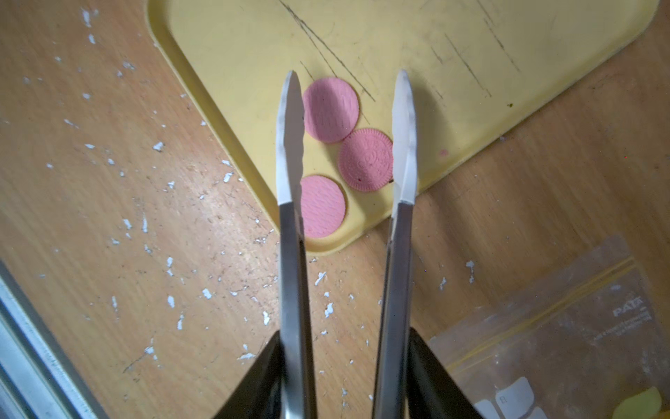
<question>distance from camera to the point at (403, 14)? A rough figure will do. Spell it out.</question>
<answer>Seventeen centimetres.</answer>
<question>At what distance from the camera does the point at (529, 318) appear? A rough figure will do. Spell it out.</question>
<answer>Eighteen centimetres.</answer>
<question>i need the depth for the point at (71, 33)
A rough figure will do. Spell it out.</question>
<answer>Seventeen centimetres.</answer>
